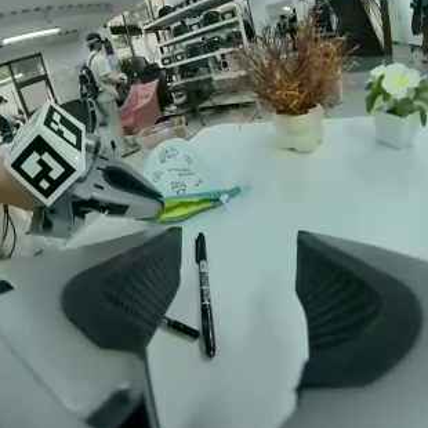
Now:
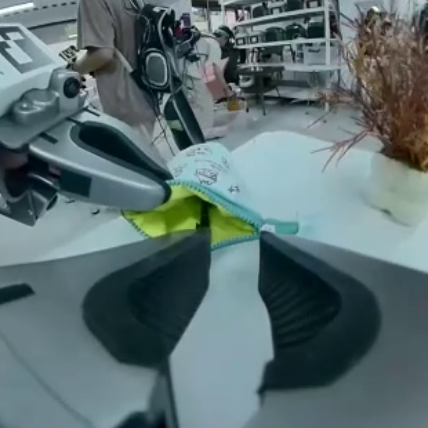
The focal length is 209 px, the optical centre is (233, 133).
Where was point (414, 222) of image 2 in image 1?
[311, 149]
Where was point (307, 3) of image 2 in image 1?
[222, 16]
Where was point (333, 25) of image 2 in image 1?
[249, 31]
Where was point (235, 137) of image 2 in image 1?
hidden
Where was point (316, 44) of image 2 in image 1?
[237, 51]
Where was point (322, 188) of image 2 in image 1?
[250, 149]
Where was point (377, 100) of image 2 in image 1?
[260, 82]
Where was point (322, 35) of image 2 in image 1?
[240, 42]
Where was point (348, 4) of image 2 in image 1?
[260, 10]
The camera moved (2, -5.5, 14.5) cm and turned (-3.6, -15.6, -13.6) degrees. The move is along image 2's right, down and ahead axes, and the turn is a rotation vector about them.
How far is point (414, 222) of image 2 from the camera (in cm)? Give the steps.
Match in image 1: (311, 149)
Lens distortion: too large to triangulate
Depth by eye ≈ 20.3 cm
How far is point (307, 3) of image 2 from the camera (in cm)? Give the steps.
Match in image 1: (222, 16)
Lens distortion: too large to triangulate
Depth by eye ≈ 266.2 cm
